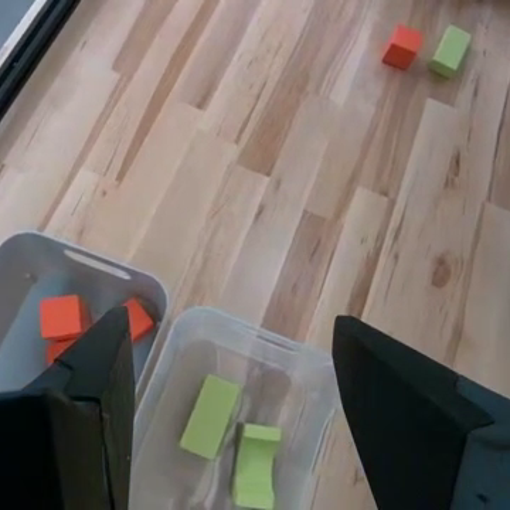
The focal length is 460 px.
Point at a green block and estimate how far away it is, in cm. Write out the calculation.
Pixel: (218, 394)
Endpoints: (196, 454), (225, 380)
Size in the image = √((225 − 196)² + (454 − 380)²) = 79 px
True size ≈ 6.3 cm
Distance from the camera = focal length × true size ÷ size in the image = 460 × 6.3 ÷ 79 = 36.7 cm
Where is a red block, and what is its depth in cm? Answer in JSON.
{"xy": [404, 44], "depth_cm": 51.4}
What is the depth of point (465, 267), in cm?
47.0
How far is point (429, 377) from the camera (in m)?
0.07
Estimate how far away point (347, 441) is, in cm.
40.7
